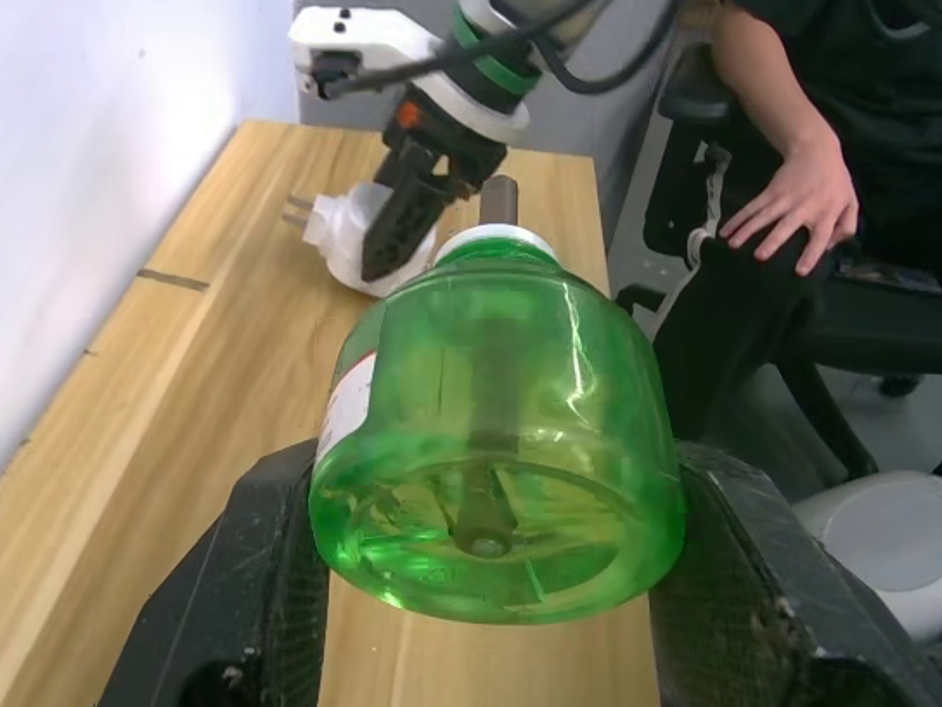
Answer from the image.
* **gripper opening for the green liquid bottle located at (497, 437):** 1.6 inches
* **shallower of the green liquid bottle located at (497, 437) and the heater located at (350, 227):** the green liquid bottle
